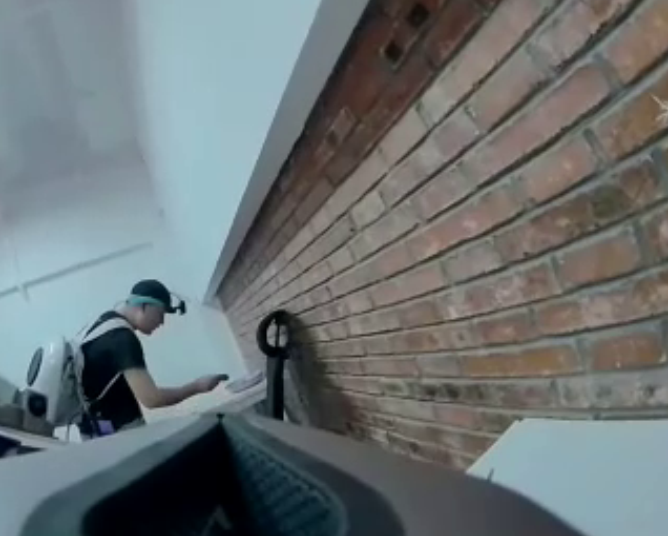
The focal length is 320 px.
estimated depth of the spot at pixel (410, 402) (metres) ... 0.795
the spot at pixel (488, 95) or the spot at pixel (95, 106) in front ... spot at pixel (488, 95)
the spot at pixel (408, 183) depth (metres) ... 0.594
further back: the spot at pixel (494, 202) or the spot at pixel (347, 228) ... spot at pixel (347, 228)
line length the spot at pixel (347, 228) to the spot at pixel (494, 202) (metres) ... 0.376
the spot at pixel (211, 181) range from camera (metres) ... 1.072
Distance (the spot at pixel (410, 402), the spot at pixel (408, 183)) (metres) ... 0.524
